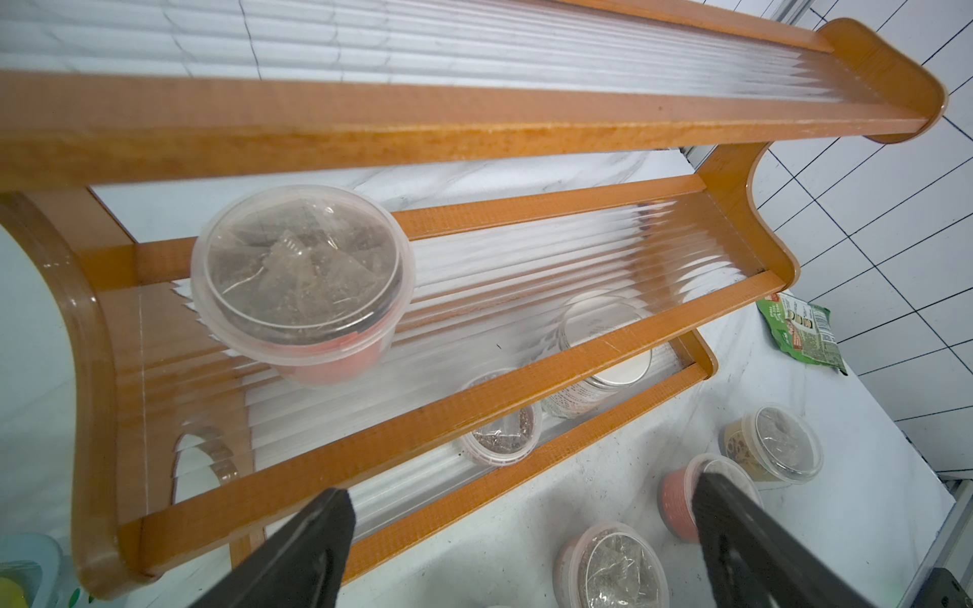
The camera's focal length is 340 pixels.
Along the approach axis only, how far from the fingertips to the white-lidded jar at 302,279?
about 2.3 in
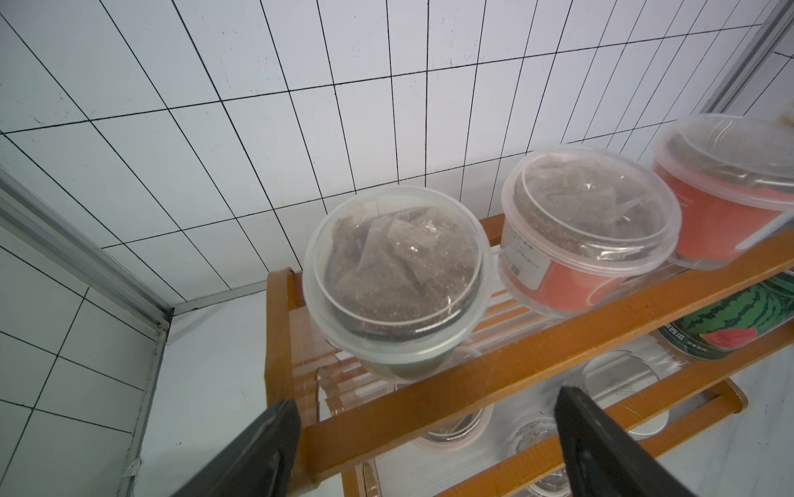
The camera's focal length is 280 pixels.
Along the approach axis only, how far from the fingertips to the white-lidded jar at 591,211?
about 2.3 in
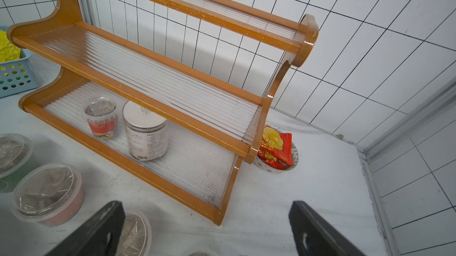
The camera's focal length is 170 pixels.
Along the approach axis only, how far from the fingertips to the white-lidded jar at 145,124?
about 7.7 in
